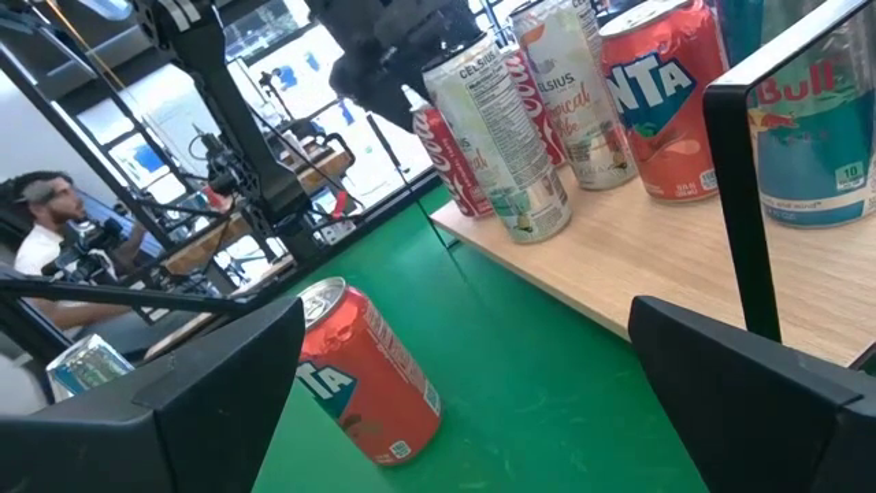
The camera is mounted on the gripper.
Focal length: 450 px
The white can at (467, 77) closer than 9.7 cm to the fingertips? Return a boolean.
False

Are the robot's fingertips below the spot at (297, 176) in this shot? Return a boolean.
True

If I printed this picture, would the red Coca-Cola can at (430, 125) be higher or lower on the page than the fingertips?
Higher

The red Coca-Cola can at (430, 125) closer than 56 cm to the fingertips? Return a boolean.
True

